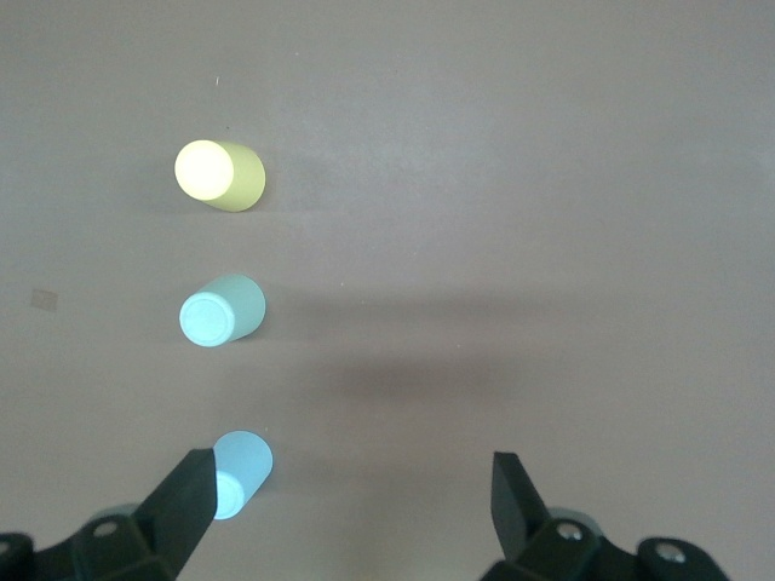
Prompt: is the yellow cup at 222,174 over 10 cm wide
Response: Nope.

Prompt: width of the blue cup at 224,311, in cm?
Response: 6.2 cm.

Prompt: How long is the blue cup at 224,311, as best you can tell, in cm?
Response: 9.8 cm.

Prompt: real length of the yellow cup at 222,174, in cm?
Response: 9.6 cm.

